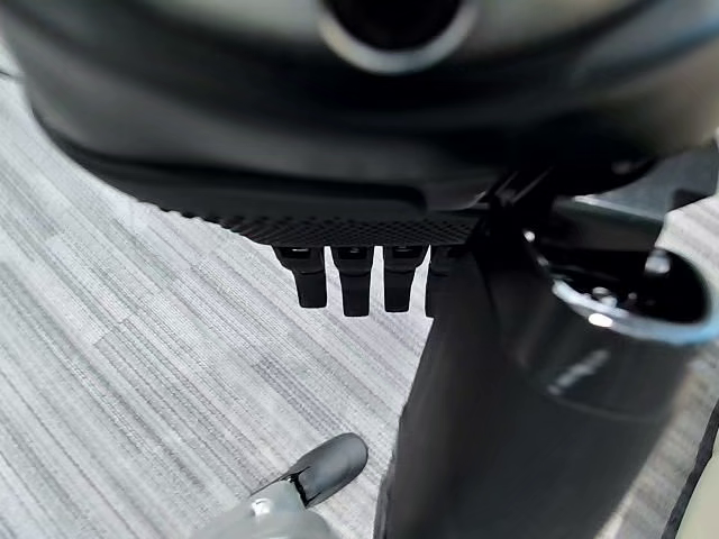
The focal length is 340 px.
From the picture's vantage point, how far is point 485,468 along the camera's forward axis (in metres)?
0.076

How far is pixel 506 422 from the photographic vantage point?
0.067m

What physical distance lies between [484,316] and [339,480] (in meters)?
0.544

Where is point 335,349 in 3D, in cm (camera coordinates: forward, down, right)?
(62.5, 12.3, -7.4)

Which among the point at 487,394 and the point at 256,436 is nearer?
the point at 487,394

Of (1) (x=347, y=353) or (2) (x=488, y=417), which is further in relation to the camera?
(1) (x=347, y=353)

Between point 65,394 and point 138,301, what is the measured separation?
194 millimetres

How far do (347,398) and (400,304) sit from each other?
45.8 cm

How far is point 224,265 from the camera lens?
67.4 cm

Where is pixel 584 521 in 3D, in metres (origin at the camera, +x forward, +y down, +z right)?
(0.076, 0.053, 0.047)

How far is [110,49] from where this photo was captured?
44 millimetres

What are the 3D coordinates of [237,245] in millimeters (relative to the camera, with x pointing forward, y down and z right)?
(680, -75, -275)

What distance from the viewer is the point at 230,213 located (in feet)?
0.242

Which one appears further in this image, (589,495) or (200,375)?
(200,375)

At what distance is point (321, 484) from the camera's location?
19.83 inches

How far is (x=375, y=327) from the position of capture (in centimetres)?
63.4

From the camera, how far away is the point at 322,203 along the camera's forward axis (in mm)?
70

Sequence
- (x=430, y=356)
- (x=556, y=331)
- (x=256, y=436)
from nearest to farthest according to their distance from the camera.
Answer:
(x=556, y=331), (x=430, y=356), (x=256, y=436)

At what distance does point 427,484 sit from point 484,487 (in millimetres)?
20

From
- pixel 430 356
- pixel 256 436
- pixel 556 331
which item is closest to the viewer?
pixel 556 331

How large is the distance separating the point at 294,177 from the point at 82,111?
33 millimetres

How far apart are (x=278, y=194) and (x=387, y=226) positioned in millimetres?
26

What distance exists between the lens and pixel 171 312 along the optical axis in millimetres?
643
